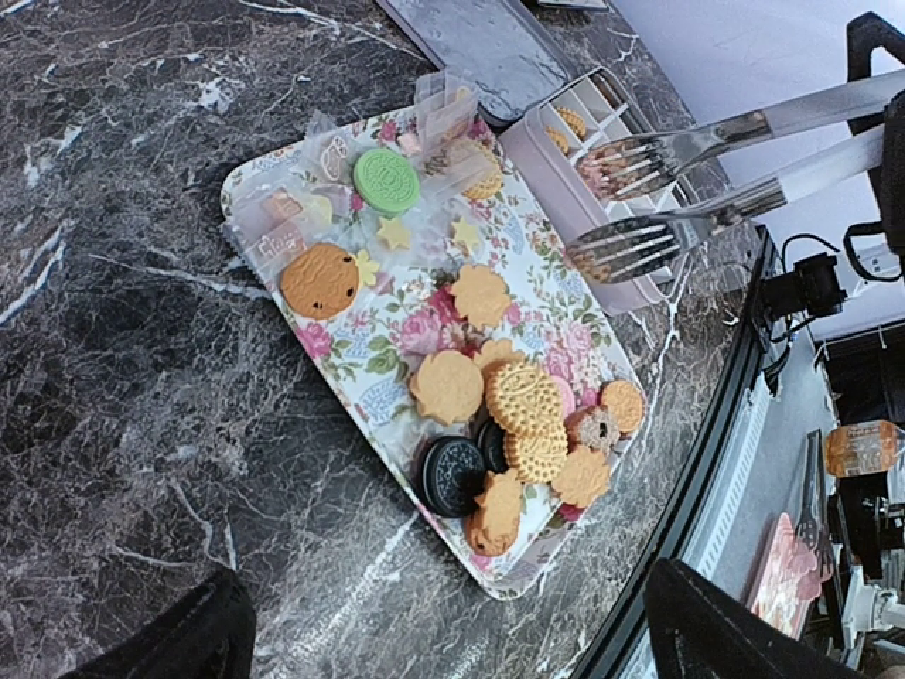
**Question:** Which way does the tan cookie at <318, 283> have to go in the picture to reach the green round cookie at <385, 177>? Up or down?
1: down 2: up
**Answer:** 2

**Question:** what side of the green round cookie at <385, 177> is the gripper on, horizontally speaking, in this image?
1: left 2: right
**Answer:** 2

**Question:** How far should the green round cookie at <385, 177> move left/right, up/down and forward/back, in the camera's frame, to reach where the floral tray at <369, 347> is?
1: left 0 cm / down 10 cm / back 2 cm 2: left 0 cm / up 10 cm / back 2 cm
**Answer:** 1

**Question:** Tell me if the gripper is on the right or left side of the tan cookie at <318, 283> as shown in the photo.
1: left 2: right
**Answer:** 2

